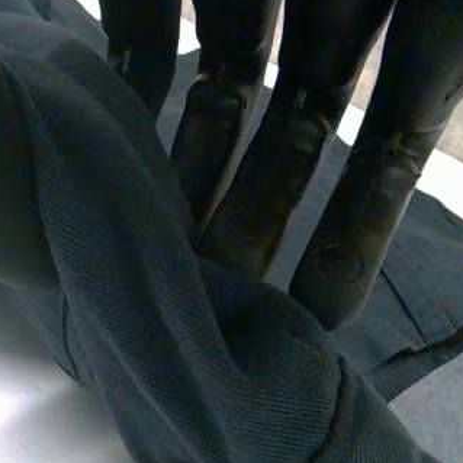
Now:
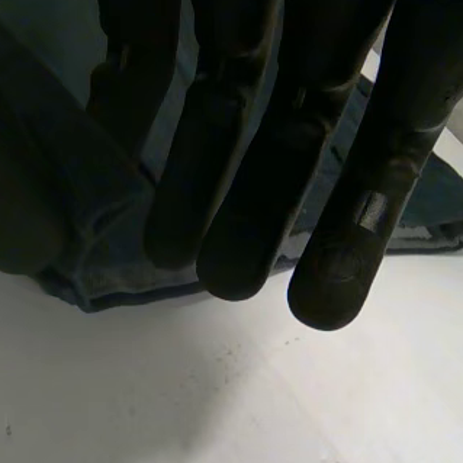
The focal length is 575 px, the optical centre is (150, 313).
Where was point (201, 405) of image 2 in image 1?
out of view
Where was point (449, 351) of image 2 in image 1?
out of view
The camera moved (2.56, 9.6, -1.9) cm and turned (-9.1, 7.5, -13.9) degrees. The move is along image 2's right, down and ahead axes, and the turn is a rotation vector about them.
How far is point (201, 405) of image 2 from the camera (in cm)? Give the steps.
Same point in image 1: out of view, so can't triangulate
Depth ≈ 17.2 cm
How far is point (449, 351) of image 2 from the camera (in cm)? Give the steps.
Same point in image 1: out of view, so can't triangulate
Depth ≈ 28.4 cm
